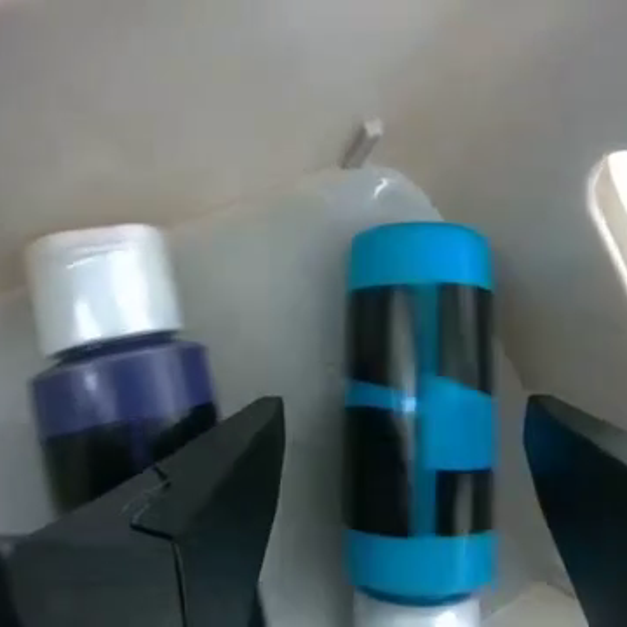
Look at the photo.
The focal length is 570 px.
1. Tapping the white cap at pixel (105, 289) on its left edge sends it which way, toward the centre or away from the centre of the image?
toward the centre
2. If a robot that mixes up left and right were told to grab the one on the left in this view, which of the white cap at pixel (105, 289) or the light-blue-and-black bottle at pixel (422, 410) would it grab?
the light-blue-and-black bottle
3. Would someone who claims the light-blue-and-black bottle at pixel (422, 410) lies left of the image centre be mistaken?
yes
